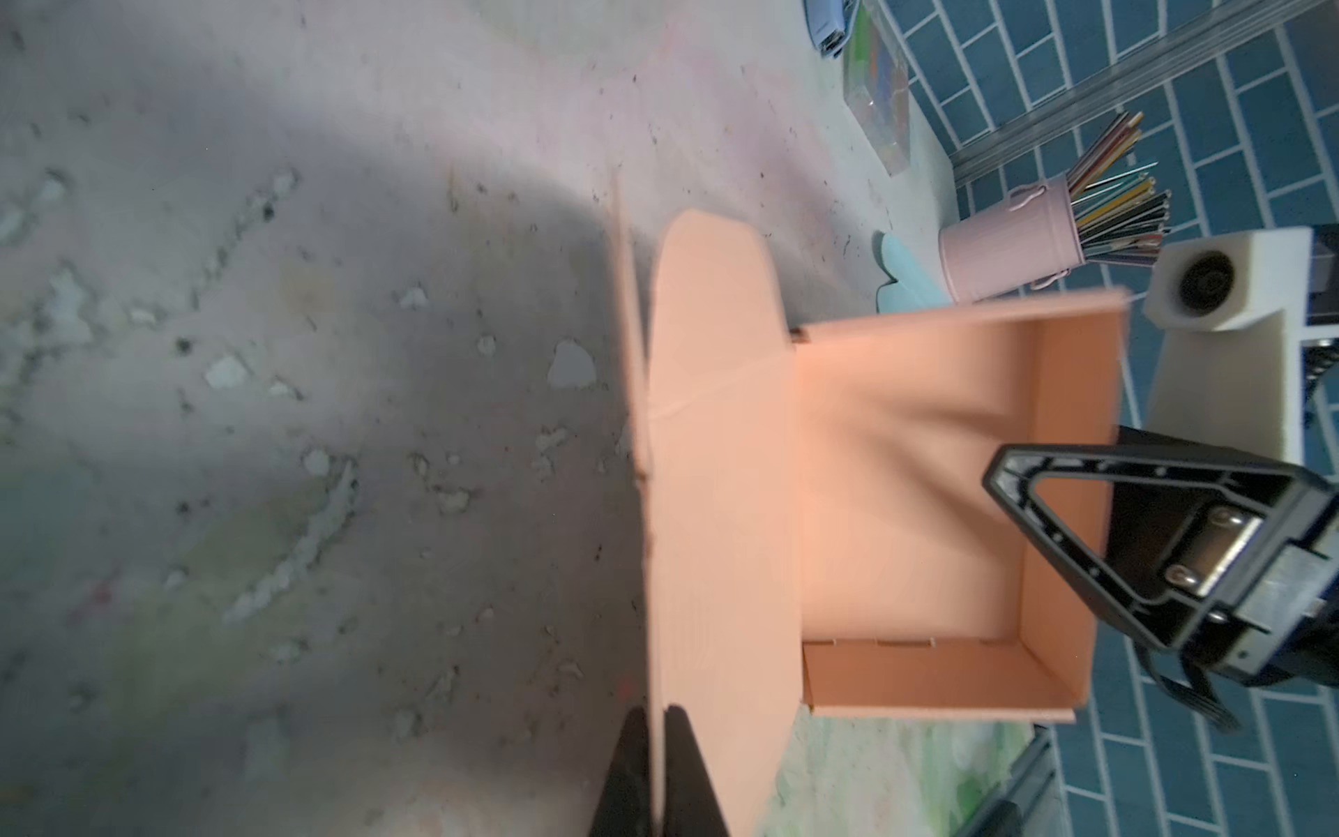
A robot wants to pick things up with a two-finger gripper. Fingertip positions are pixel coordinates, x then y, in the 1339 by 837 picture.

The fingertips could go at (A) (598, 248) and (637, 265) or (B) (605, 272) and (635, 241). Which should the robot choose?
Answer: A

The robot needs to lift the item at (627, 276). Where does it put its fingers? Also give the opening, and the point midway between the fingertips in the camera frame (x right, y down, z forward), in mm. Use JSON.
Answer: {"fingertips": [[589, 241], [644, 271]], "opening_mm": 30, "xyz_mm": [-14, -77, 194]}

